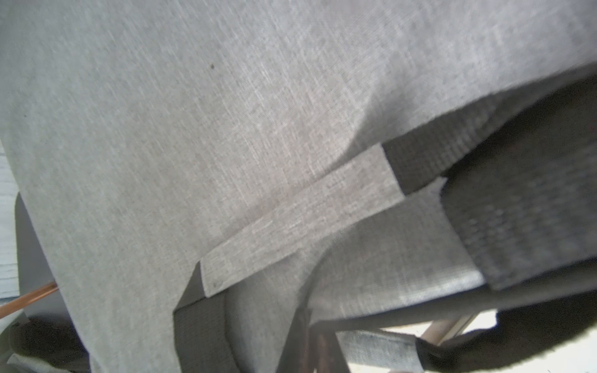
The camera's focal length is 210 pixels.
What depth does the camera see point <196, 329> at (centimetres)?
10.2 cm

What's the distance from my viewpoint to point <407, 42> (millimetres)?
75 mm

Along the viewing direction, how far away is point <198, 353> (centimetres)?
10.1 cm

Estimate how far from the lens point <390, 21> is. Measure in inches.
2.9 in

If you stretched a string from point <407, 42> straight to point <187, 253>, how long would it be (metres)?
0.130 m

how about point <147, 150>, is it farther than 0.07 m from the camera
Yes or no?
yes

